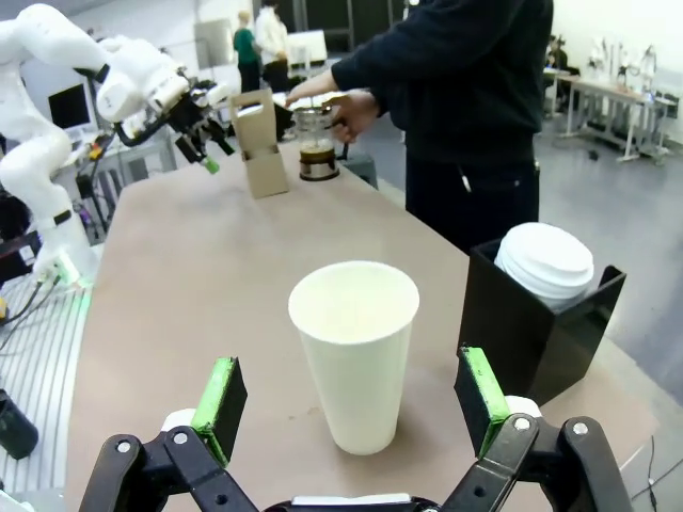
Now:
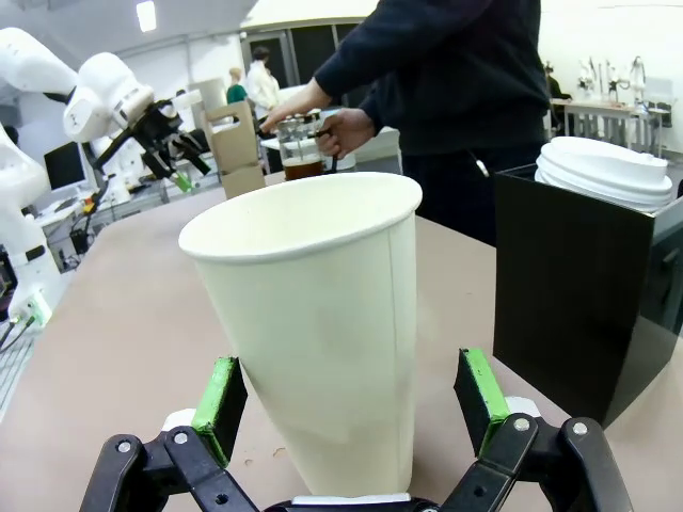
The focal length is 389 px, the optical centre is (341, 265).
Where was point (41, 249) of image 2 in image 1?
[67, 213]
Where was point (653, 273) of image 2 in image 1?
[555, 341]
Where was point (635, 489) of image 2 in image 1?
hidden
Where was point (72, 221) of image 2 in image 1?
[77, 166]
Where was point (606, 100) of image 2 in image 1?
[614, 83]
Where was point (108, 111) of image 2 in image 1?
[142, 96]
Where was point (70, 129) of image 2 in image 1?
[104, 110]
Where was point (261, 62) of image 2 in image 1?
[272, 8]
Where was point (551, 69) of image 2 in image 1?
[562, 43]
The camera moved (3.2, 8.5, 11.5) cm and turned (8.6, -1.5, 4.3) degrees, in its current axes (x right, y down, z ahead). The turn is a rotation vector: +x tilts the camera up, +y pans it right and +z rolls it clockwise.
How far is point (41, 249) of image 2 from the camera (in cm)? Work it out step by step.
Match in image 1: (67, 213)
Lens distortion: too large to triangulate
Estimated depth ~ 73.3 cm
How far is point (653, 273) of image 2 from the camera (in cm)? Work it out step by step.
Match in image 1: (555, 341)
Lens distortion: too large to triangulate
Estimated depth ~ 14.9 cm
